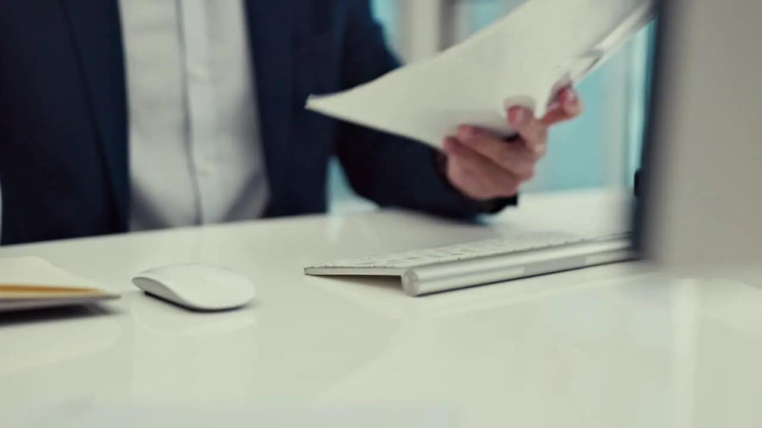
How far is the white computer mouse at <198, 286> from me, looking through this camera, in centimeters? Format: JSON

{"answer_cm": 86.1}

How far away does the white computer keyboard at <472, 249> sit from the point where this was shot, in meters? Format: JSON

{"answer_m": 0.968}

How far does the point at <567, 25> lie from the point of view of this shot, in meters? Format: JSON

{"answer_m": 0.907}

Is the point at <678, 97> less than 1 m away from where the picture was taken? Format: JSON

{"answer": true}

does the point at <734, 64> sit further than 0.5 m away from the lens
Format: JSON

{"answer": true}

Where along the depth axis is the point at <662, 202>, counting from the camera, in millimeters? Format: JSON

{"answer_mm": 597}

